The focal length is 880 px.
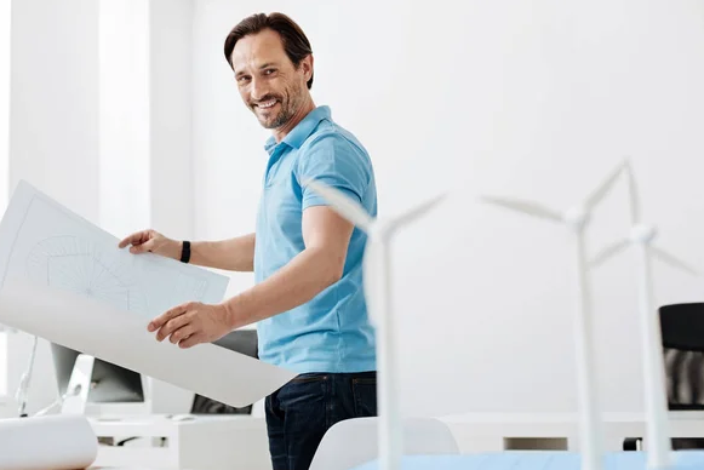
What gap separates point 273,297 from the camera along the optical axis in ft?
4.56

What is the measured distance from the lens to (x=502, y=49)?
4193 mm

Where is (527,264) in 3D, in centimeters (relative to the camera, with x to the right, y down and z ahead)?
(79, 13, 399)

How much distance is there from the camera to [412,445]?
4.80 ft

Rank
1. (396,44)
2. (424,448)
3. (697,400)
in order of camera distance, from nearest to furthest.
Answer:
(424,448) < (697,400) < (396,44)

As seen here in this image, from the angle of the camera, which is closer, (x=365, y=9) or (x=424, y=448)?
(x=424, y=448)

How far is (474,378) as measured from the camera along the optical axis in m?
4.04

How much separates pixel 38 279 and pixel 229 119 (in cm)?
360

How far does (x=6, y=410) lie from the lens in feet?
12.8

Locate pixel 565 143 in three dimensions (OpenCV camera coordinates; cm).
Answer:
(97, -42, 402)

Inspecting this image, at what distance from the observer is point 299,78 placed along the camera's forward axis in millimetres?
1767

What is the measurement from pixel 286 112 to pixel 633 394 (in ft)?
8.48

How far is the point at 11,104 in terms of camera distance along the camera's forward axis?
410 cm

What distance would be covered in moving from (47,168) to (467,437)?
2.57 metres

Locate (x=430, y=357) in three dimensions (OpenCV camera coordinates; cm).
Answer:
(37, 58, 414)

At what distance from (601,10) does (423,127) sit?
3.21 feet

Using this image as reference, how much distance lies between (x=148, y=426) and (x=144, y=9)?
2.49 metres

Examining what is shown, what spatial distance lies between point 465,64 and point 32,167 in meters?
2.13

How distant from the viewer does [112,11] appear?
191 inches

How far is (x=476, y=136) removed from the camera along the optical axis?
4.20 m

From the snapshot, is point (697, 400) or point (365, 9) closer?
point (697, 400)

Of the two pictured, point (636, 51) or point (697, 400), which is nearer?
point (697, 400)

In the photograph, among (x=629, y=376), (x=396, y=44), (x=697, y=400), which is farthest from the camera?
(x=396, y=44)
